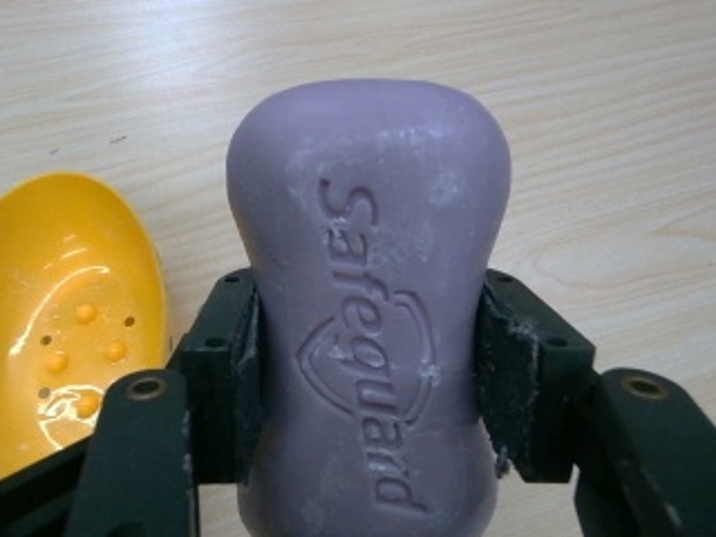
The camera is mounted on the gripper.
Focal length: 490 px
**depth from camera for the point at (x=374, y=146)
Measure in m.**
0.075 meters.

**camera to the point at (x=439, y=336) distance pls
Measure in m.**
0.082 meters.

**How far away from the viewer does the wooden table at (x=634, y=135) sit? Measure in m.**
0.304 meters.

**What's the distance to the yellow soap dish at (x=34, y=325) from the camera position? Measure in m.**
0.177 meters.

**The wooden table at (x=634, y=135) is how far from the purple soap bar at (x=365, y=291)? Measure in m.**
0.291 meters.

